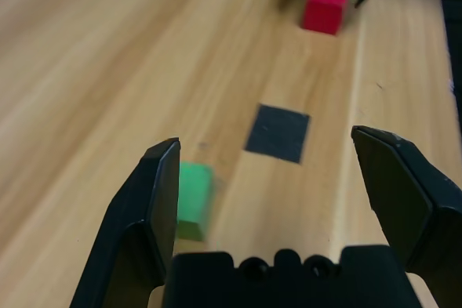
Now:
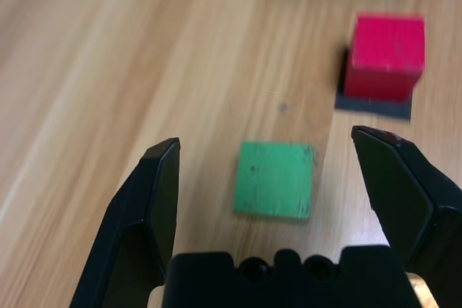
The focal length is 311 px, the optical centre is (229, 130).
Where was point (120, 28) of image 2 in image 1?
[80, 70]
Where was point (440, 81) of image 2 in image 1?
[326, 138]
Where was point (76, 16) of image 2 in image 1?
[44, 56]
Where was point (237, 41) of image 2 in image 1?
[176, 92]
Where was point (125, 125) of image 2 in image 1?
[64, 145]
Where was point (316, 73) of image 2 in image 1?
[234, 122]
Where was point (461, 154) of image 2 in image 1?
[335, 192]
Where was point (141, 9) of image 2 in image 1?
[102, 58]
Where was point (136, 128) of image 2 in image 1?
[73, 148]
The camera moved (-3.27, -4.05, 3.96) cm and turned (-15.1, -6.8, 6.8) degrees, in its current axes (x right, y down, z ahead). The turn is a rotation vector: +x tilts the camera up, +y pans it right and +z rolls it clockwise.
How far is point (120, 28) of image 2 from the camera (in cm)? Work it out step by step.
Match in image 1: (80, 70)
Lens distortion: small
Without the rotation = (80, 70) rotated by (15.1, 6.8, -6.8) degrees = (102, 1)
Shift in y = 1 - 28 = -27 px
Pixels from centre = 1 - 130 = -129 px
Depth = (focal length * move down - pixels from centre * move ahead) / shift = (311 * (-4.05) - (-129) * 3.96) / (-27) = (-1259.55 - (-510.84)) / (-27) = -748.71 / (-27) = 27.7 cm
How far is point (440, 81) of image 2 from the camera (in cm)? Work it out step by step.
Match in image 1: (326, 138)
Lens distortion: small
Without the rotation = (326, 138) rotated by (15.1, 6.8, -6.8) degrees = (368, 38)
Shift in x = 368 - 440 = -72 px
Pixels from centre = 368 - 229 = 139 px
Depth = (focal length * move right - pixels from centre * move ahead) / shift = (311 * (-3.27) - 139 * 3.96) / (-72) = (-1016.97 - 550.44) / (-72) = -1567.41 / (-72) = 21.8 cm
